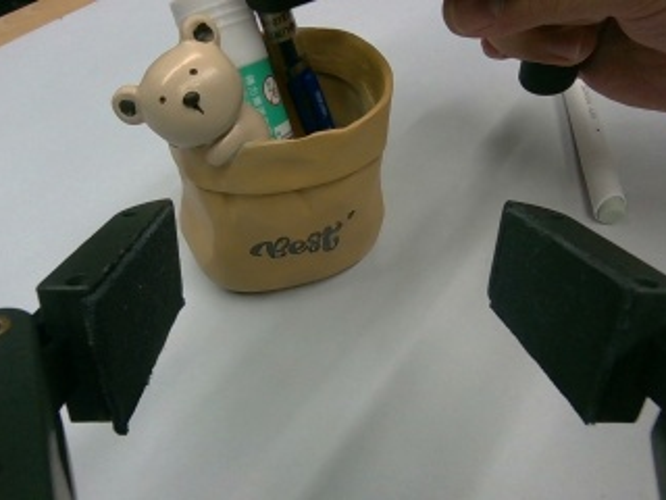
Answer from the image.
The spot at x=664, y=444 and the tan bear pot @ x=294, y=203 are 10.8 centimeters apart.
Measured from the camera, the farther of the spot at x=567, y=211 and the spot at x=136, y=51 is the spot at x=136, y=51.
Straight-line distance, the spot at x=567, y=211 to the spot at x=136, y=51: 29.1 centimeters.
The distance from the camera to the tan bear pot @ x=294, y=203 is 14.8 centimeters.
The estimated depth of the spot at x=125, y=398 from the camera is 7.7 centimeters.
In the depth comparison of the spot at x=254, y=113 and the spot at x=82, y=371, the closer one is the spot at x=82, y=371.
